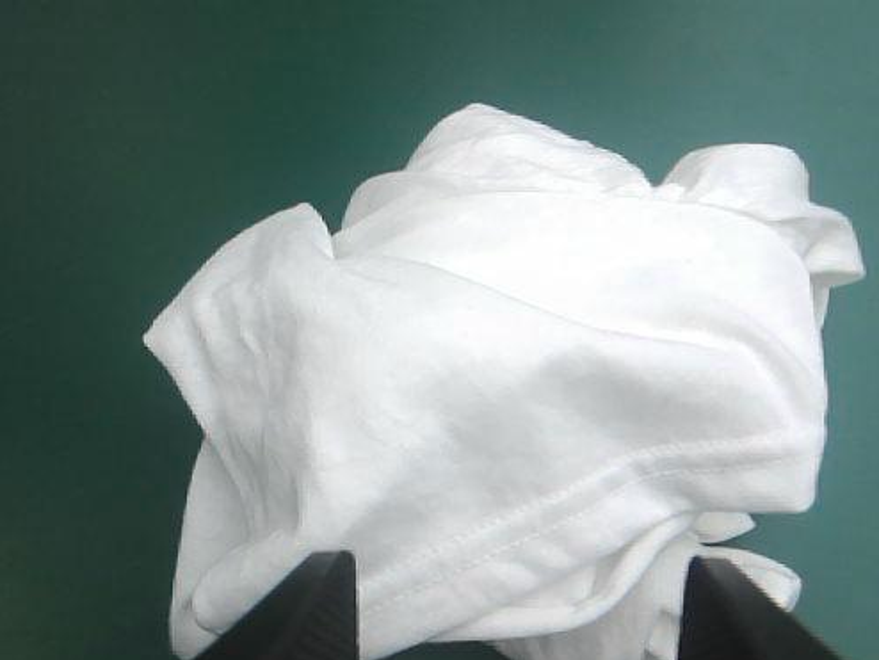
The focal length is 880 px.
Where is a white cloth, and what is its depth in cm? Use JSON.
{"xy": [536, 381], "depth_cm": 19.6}
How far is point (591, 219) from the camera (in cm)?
21.4
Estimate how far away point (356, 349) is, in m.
0.198
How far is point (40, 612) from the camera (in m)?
0.279
